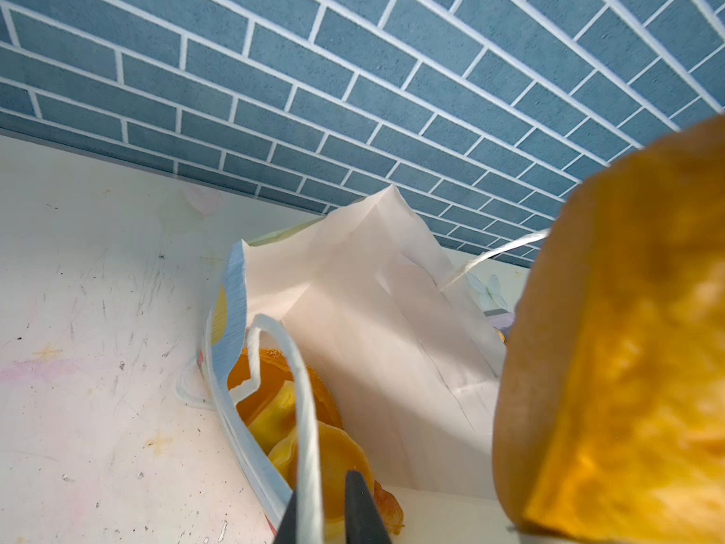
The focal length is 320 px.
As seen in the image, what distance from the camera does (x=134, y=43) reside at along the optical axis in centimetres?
34.0

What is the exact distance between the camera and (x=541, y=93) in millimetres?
477

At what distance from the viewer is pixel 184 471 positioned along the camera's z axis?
0.292 meters

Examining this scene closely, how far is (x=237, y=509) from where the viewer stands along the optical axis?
0.301 metres

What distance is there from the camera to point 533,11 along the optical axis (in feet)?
1.287

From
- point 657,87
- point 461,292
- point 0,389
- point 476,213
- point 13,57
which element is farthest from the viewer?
point 476,213

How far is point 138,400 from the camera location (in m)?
0.300

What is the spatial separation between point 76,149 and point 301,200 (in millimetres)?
315

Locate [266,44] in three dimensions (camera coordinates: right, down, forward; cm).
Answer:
(-10.9, -23.1, 36.4)

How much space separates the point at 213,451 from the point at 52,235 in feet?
0.965

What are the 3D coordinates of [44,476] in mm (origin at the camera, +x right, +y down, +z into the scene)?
(-281, 168, 238)

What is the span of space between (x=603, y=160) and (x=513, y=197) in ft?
0.454

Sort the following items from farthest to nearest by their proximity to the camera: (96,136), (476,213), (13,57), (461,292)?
(476,213), (96,136), (13,57), (461,292)

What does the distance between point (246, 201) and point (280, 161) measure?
0.080 meters

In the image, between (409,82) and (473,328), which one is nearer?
(473,328)

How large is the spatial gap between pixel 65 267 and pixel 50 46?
217 mm

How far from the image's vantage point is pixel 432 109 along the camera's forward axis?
0.463 m

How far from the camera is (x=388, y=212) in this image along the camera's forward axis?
0.190 m

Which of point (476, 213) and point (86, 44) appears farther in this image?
point (476, 213)

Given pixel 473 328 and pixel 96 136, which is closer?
pixel 473 328

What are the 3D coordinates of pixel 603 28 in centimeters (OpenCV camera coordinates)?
(26.9, -25.5, 42.4)

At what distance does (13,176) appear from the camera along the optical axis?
342 mm

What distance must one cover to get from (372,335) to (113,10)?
0.392 meters
